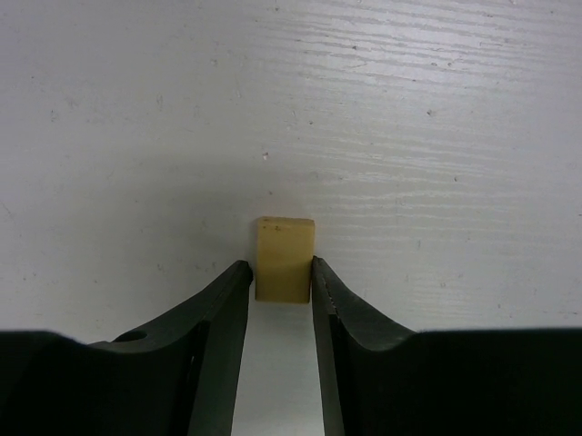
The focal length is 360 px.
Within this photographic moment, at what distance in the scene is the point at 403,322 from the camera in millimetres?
157

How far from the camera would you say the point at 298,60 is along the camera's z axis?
131 millimetres

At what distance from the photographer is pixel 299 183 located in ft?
0.467

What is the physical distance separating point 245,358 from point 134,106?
0.116 metres

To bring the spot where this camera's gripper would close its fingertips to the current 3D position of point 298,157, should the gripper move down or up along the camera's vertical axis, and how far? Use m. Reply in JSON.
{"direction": "up", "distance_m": 0.044}

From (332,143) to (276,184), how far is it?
0.088 feet

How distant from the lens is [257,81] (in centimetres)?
13.3

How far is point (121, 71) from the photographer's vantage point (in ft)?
0.435

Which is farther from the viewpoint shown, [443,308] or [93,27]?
[443,308]

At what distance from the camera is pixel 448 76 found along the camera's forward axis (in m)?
0.132

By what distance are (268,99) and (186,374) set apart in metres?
0.103

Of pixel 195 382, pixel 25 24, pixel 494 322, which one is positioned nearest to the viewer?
pixel 195 382

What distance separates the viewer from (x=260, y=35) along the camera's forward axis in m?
0.129

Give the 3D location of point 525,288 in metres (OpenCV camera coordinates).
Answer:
(0.100, 0.029, 0.152)

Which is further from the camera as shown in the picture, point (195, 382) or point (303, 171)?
point (303, 171)

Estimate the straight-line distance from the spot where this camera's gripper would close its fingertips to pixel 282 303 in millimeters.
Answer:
18

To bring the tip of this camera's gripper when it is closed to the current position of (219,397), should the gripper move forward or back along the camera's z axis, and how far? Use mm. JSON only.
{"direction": "back", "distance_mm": 63}

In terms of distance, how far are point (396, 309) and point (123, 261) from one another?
0.391ft

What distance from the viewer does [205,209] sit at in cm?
14.6

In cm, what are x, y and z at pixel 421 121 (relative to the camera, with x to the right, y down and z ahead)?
(4.9, -3.8, 13.6)

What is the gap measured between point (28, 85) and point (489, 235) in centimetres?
19.0

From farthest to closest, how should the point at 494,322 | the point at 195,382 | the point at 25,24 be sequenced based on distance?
the point at 494,322 → the point at 25,24 → the point at 195,382

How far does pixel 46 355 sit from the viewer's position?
3.3 cm

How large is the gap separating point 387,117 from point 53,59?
0.127 metres

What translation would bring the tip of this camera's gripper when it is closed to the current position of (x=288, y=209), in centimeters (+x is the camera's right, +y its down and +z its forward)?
(0.4, -2.4, -0.4)

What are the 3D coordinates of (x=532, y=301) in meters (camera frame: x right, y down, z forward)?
(0.104, 0.035, 0.154)

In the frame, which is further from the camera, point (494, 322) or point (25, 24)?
point (494, 322)
